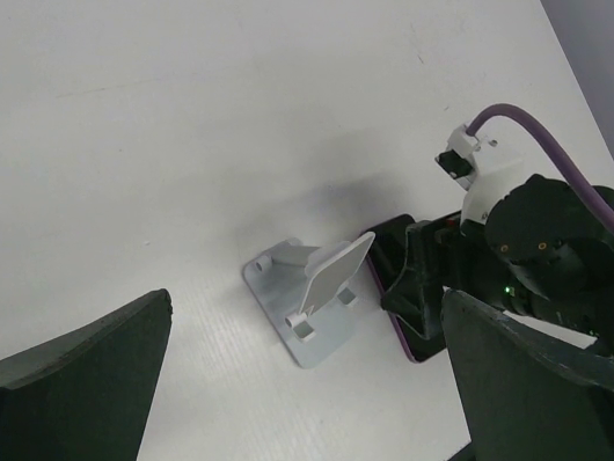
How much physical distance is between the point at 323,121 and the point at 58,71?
24.7 cm

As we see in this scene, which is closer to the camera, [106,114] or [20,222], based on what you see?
[20,222]

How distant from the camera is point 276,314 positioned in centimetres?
40.9

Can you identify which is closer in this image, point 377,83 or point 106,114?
point 106,114

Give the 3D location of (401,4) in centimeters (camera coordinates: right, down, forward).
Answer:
(11.8, -28.2, 57.3)

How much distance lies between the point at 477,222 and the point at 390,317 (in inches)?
5.97

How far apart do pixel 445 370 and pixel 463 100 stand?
1.095 feet

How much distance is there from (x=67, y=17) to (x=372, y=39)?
1.046 feet

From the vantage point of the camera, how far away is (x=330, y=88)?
496 mm

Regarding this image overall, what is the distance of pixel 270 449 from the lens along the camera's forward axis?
0.378 meters

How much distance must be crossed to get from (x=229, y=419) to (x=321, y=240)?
7.22 inches

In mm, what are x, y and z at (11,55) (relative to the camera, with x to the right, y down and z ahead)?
(-239, -142, 371)

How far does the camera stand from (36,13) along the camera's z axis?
38.8cm

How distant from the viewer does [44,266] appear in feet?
1.128

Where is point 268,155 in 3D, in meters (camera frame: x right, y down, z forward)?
(-0.038, -0.072, 0.446)

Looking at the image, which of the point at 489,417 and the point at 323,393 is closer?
the point at 489,417

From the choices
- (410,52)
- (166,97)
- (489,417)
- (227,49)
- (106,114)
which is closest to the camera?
(489,417)

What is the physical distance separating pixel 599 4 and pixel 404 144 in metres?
0.428

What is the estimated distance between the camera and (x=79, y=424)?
0.090 metres

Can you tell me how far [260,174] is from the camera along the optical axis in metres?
0.437

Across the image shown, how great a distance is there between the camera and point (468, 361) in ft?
0.402

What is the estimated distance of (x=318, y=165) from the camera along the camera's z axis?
1.530 ft

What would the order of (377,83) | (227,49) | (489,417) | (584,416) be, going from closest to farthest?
(584,416)
(489,417)
(227,49)
(377,83)
